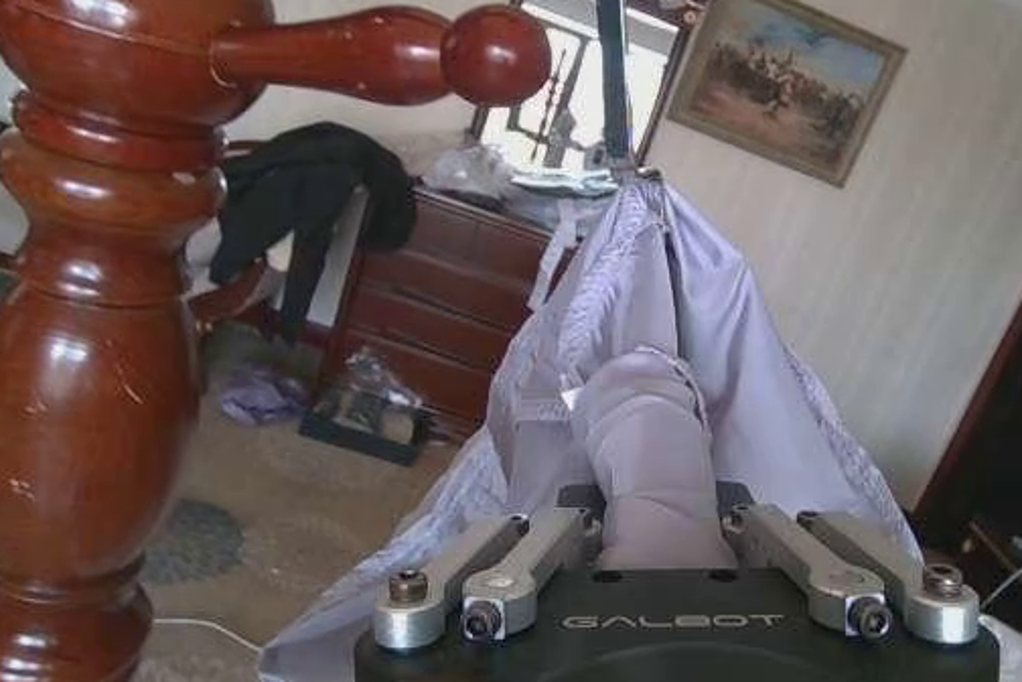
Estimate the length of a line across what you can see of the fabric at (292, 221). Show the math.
True size ~ 68.2 cm
Edge pixels: (224, 282), (378, 145)
Size in the image = sqrt((378 - 224)**2 + (282 - 145)**2) = 206 px
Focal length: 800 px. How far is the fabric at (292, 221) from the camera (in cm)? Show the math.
Depth = focal length * true size / size in the image = 800 * 68.2 / 206 = 264.9 cm
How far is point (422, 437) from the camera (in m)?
2.967
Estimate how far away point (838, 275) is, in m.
3.508
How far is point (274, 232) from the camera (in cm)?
250.5
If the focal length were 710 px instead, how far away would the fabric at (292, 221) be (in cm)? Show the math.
Depth = focal length * true size / size in the image = 710 * 68.2 / 206 = 235.1 cm
